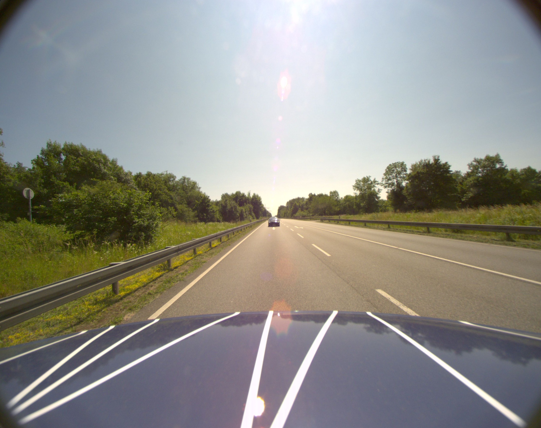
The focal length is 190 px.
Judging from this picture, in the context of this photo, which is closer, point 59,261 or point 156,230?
point 59,261

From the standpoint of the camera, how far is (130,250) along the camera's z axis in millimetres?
7159

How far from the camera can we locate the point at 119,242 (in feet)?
27.3

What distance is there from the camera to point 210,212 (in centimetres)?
3891

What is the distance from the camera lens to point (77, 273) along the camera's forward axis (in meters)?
5.40

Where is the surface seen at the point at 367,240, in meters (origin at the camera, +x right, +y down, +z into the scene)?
(5.68, 1.43, 11.28)

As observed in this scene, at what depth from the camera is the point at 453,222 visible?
1233 centimetres

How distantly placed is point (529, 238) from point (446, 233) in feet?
12.2

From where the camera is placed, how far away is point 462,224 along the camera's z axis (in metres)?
11.8

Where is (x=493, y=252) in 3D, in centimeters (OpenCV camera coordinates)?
(823, 135, 705)

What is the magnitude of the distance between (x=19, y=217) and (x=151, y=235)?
20214 mm

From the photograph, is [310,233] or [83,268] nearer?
[83,268]

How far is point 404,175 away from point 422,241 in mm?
35933

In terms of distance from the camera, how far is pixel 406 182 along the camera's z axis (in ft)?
119

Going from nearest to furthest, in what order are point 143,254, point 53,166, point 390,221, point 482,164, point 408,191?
1. point 143,254
2. point 390,221
3. point 53,166
4. point 408,191
5. point 482,164

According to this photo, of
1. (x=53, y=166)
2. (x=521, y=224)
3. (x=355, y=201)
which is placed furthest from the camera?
(x=355, y=201)

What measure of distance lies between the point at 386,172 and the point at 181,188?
160 ft

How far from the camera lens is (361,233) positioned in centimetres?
1476

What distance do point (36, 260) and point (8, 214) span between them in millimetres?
19737

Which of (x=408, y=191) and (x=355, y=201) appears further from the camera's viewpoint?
(x=355, y=201)

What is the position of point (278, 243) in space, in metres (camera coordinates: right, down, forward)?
(0.40, 1.63, 11.43)

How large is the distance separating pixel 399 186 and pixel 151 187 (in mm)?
46144

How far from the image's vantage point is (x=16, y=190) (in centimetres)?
1902
